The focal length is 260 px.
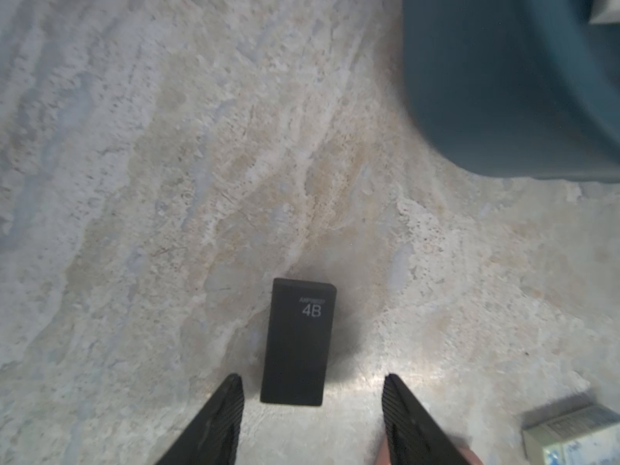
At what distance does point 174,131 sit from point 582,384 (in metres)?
0.214

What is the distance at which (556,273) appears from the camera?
119 mm

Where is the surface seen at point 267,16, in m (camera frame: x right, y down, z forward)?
(-0.016, -0.076, 0.100)

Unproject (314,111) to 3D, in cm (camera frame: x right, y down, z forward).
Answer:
(0.2, -4.5, 10.4)

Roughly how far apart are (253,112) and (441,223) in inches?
3.49

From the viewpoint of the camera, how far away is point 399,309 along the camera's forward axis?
0.112 metres

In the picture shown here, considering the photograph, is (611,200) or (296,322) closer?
(296,322)

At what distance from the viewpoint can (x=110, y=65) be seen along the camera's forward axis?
0.316ft

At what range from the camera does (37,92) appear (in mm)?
95

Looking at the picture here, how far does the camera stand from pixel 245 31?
3.92 inches

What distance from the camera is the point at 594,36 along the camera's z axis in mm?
109

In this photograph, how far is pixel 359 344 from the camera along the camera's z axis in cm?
11.2

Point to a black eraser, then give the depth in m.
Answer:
(297, 342), 0.099 m

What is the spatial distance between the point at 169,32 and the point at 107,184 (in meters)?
0.057

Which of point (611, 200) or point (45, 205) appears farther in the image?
point (611, 200)

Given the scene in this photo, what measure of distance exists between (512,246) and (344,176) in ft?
0.270

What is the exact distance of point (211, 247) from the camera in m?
0.104

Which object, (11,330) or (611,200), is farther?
(611,200)
